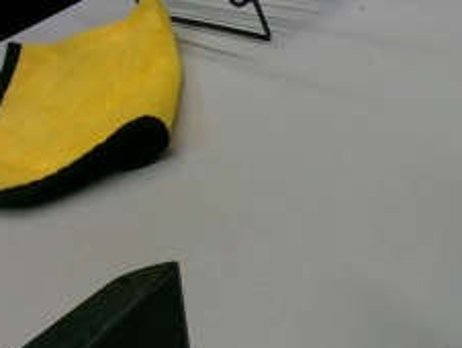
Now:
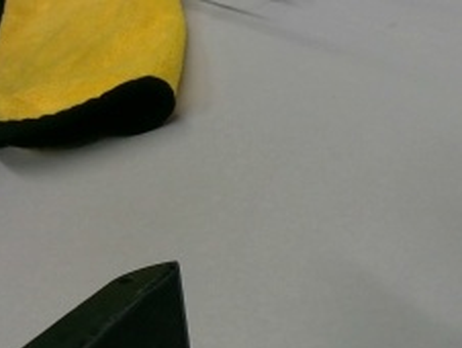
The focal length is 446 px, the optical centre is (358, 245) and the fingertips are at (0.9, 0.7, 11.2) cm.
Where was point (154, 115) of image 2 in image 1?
[152, 151]
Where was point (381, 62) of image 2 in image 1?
[362, 97]
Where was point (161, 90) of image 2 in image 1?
[156, 128]
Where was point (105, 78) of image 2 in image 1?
[107, 121]
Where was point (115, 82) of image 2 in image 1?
[117, 125]
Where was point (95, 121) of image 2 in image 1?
[100, 163]
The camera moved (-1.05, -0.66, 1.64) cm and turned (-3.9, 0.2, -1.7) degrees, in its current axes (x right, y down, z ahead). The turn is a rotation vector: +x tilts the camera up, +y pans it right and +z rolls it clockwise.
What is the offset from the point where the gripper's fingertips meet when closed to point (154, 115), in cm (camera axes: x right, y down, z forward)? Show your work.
Match in image 1: (152, 151)
Lens distortion: small
Corrected for the turn = (152, 151) rotated by (3.9, -0.2, 1.7) degrees = (150, 112)
Parallax in x = 150 − 154 = -4 px, too small to triangulate
Estimated depth ≈ 24.9 cm
Right of the camera = (x − centre x) × depth / focal length = (154 − 358) × 24.9 / 446 = -11.4 cm
Down from the camera = (y − centre y) × depth / focal length = (115 − 245) × 24.9 / 446 = -7.3 cm
From the fingertips = (right, down, depth) − fingertips = (-11.4, -7.3, 24.9) − (0.9, 0.7, 11.2) = (-12.3, -8.0, 13.7) cm
Between the fingers? no
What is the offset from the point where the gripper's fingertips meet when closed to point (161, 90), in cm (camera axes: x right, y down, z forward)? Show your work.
Match in image 1: (156, 128)
Lens distortion: small
Corrected for the turn = (156, 128) rotated by (3.9, -0.2, 1.7) degrees = (154, 89)
Parallax in x = 154 − 161 = -7 px, too small to triangulate
Estimated depth ≈ 24.0 cm
Right of the camera = (x − centre x) × depth / focal length = (161 − 358) × 24.0 / 446 = -10.6 cm
Down from the camera = (y − centre y) × depth / focal length = (90 − 245) × 24.0 / 446 = -8.3 cm
From the fingertips = (right, down, depth) − fingertips = (-10.6, -8.3, 24.0) − (0.9, 0.7, 11.2) = (-11.5, -9.0, 12.8) cm
Between the fingers? no
